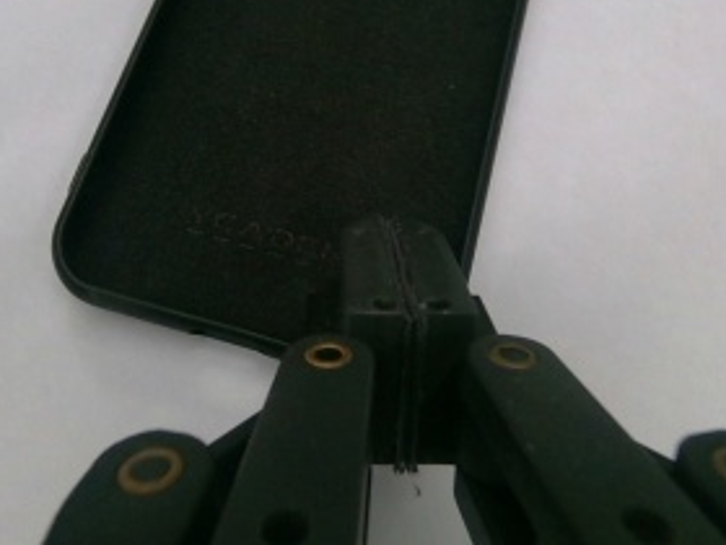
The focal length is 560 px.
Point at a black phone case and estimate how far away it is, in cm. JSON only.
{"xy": [304, 112], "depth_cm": 11.6}
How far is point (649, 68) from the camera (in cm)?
13.5
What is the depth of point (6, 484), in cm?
10.3
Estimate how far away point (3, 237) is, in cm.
11.6
